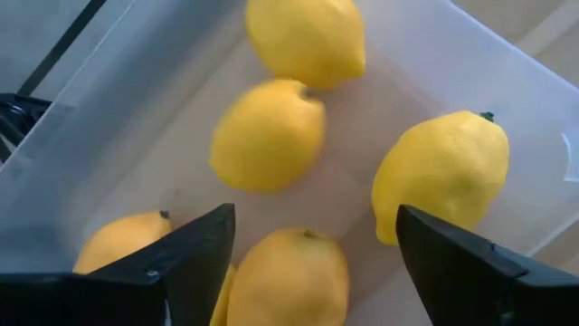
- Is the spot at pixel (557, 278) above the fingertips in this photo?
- No.
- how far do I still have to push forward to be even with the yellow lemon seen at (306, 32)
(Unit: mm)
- Still 49 millimetres.
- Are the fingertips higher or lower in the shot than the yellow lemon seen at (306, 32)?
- The fingertips are lower in the shot.
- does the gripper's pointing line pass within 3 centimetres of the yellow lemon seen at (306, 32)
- no
